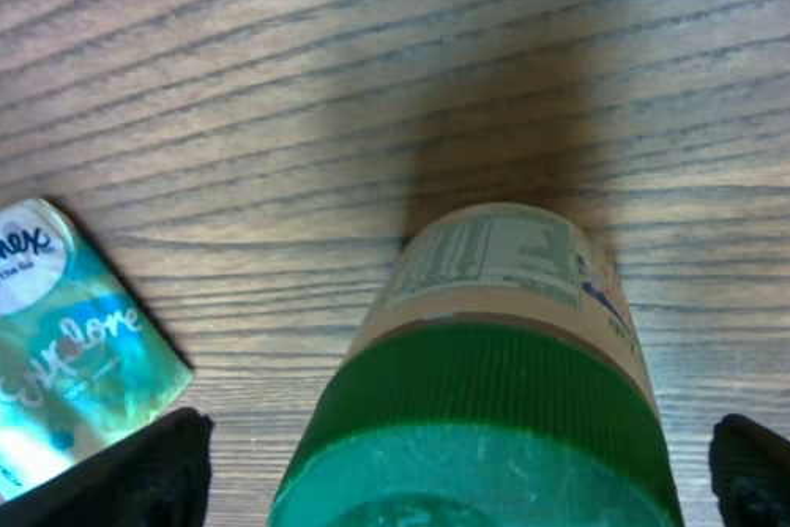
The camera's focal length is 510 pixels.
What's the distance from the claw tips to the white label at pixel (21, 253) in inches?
5
